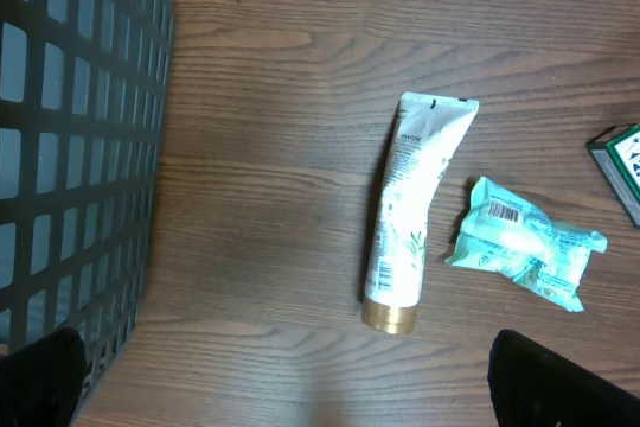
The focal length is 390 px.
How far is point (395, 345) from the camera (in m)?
0.39
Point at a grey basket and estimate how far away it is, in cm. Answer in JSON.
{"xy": [31, 141], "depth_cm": 15.4}
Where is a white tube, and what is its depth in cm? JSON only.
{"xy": [434, 120], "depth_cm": 30.9}
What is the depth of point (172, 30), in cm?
34.9
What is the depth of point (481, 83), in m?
0.35
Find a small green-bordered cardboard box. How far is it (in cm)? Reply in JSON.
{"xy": [624, 150], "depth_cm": 32.0}
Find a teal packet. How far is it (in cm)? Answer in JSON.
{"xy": [525, 247], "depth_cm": 32.1}
